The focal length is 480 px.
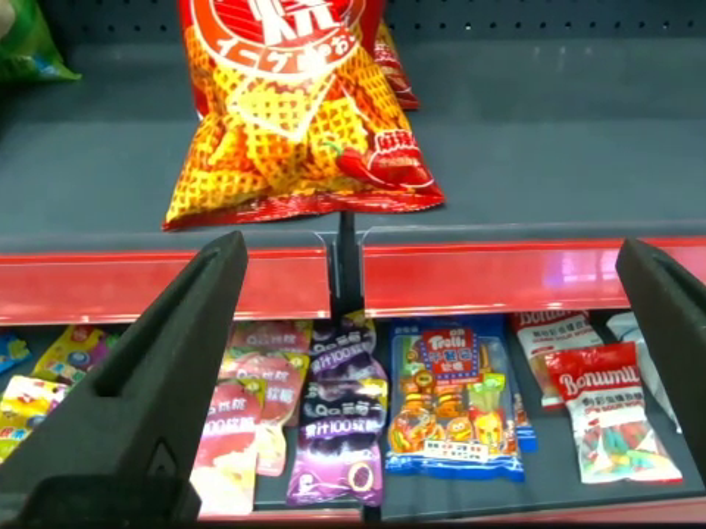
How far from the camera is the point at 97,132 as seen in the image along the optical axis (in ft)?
1.19

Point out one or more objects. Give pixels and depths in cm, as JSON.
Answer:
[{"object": "red snack bag", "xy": [290, 109], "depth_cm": 24.1}, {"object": "red shelf lip", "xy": [519, 272], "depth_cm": 26.0}]

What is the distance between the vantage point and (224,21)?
246mm

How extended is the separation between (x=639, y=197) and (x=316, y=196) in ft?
0.64

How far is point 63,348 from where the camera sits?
652 mm

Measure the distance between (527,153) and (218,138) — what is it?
198 millimetres

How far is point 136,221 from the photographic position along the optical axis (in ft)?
0.94

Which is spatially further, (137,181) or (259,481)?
(259,481)

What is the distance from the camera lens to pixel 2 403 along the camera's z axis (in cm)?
61.5

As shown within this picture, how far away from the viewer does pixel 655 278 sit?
0.340 feet

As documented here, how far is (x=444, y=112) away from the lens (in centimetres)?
36.3

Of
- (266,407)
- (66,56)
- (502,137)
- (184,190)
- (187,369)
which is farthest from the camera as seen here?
(266,407)

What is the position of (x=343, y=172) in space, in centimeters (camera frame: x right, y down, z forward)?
(-0.5, -4.8, 25.7)

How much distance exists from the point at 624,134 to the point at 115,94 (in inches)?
15.48

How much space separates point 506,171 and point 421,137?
68 millimetres

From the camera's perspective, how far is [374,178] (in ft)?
0.86

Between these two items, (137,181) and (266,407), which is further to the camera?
(266,407)

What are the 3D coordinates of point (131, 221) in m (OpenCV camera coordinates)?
(-0.124, -0.024, 0.285)
